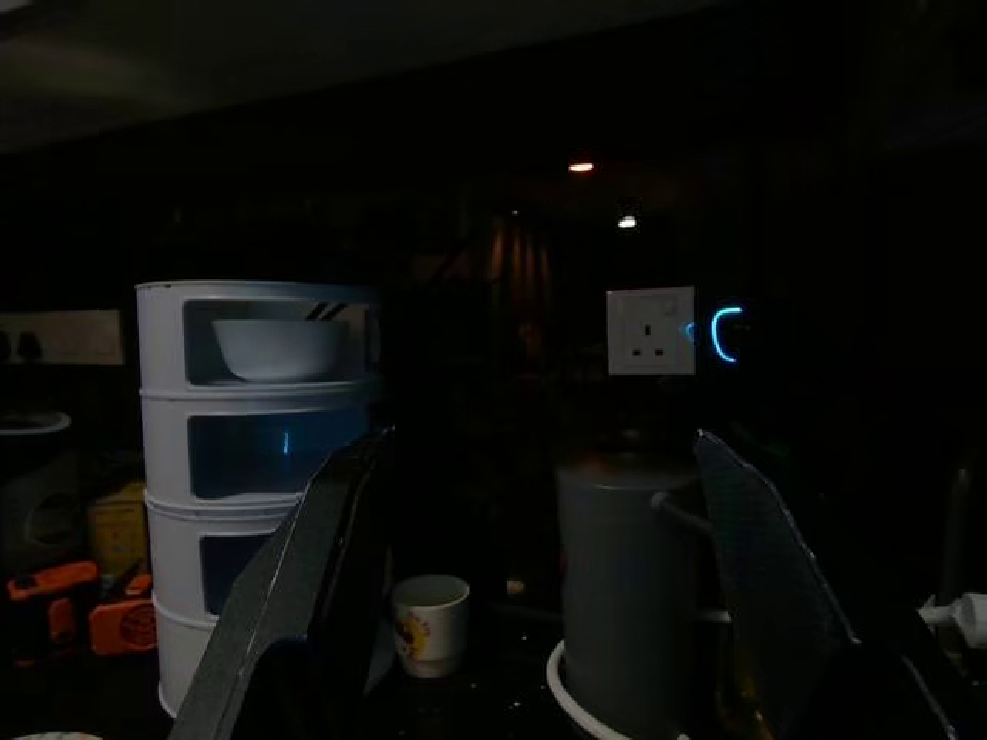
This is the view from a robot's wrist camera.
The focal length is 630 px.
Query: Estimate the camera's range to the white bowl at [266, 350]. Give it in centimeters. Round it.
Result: 55 cm.
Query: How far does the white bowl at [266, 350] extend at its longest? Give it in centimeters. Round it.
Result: 10 cm.
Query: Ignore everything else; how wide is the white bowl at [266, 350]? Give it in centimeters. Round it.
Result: 6 cm.
